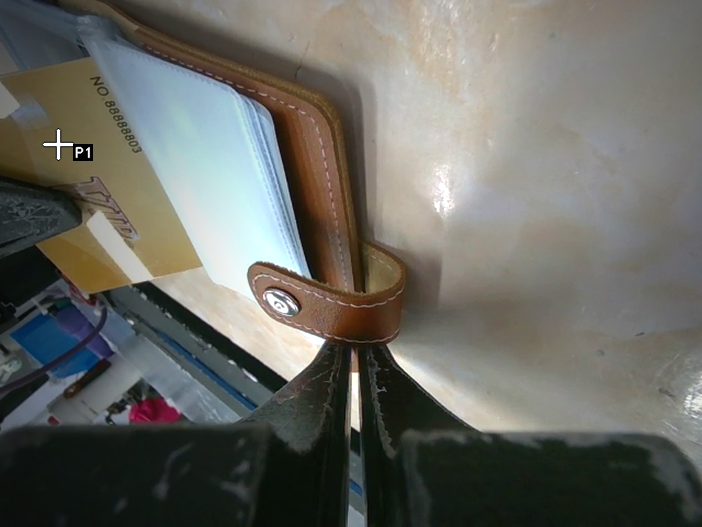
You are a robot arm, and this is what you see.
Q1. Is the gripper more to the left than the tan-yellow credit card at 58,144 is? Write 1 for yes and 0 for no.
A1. 0

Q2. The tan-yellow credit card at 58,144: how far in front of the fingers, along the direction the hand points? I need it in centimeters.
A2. 3

